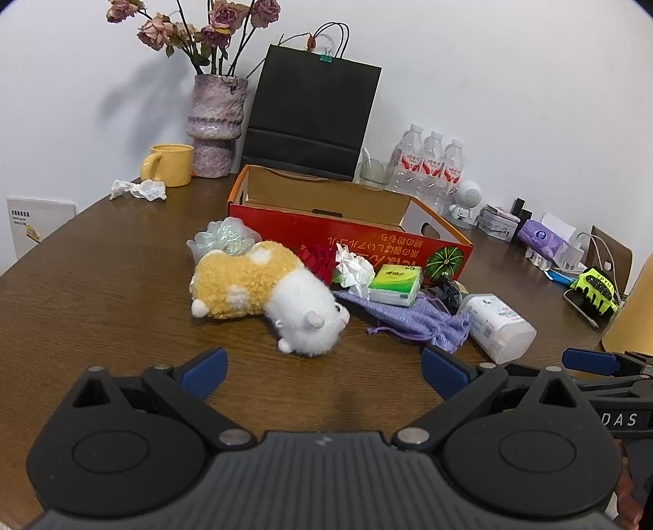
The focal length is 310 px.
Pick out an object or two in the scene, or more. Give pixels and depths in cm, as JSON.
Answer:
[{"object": "plush hamster", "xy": [267, 295], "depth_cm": 25.0}, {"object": "yellow mug", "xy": [169, 166], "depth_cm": 51.9}]

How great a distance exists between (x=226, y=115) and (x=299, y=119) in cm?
16.0

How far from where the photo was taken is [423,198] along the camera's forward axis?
2.539 ft

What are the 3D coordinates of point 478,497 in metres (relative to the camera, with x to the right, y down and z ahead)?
(0.027, 0.040, 0.038)

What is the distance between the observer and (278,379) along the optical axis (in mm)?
221

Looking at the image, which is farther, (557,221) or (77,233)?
(557,221)

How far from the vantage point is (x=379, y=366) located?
0.843ft

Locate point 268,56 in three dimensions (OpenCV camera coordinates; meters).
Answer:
(-0.121, -0.459, 0.522)

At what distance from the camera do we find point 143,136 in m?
0.66

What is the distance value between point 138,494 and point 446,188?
2.798ft

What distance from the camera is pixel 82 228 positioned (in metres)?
0.33

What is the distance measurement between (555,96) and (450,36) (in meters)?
0.42

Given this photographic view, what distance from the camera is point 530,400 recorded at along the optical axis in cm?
6.5

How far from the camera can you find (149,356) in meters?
0.20

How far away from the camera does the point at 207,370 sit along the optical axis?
0.11 meters

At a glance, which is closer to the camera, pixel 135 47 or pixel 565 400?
pixel 565 400

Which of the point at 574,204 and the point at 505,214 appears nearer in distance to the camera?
the point at 505,214

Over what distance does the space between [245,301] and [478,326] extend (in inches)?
9.66
